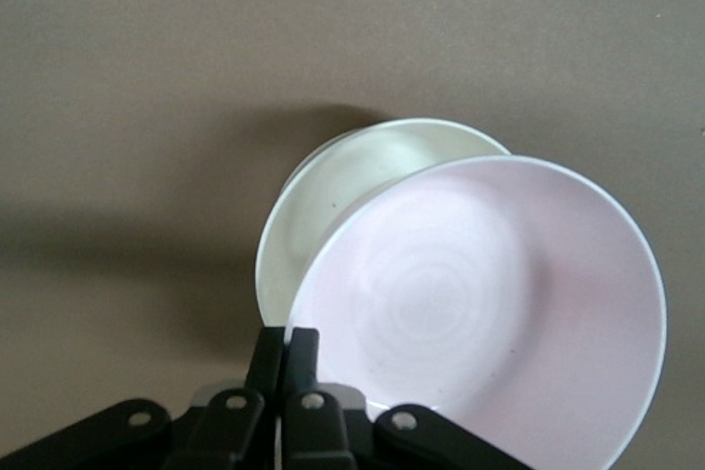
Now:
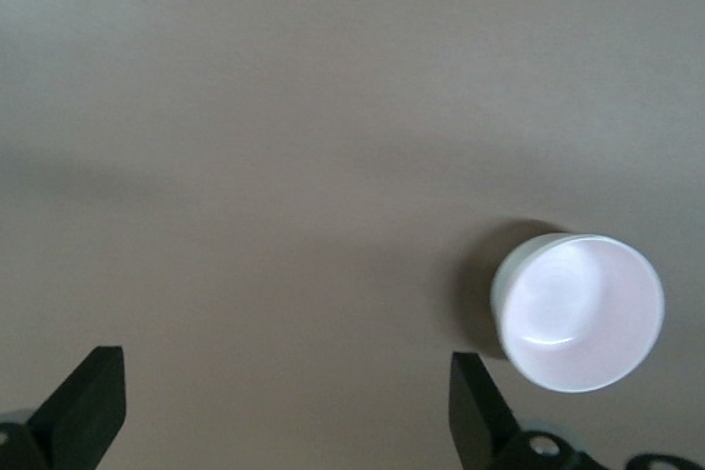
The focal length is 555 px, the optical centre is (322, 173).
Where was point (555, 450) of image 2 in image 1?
on the gripper
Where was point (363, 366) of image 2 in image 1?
[59, 375]
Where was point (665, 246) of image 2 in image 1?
[579, 136]
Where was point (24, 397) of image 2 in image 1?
out of view
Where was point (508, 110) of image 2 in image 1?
out of view
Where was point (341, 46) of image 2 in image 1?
out of view
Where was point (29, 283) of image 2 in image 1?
out of view
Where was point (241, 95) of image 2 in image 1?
out of view
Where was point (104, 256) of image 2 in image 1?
out of view
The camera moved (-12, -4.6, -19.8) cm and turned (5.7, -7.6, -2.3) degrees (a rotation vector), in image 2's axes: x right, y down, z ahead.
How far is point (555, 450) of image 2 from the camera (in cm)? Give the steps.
In image 1: it moves with the camera, so can't triangulate
Depth by eye ≈ 10.2 cm
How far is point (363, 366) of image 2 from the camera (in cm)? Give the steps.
In image 1: (59, 375)
Lens distortion: small
With the camera's turn undone = (59, 375) rotated by (-5.7, 7.6, 2.3) degrees = (127, 418)
Parallax in x = 127 - 363 = -236 px
Pixels from centre = 127 - 322 = -195 px
Depth = (focal length × move right - pixels from centre × move ahead) / parallax = (555 × (-12) - (-195) × (-19.8)) / (-236) = (-6660 - 3861) / (-236) = -10521 / (-236) = 44.6 cm
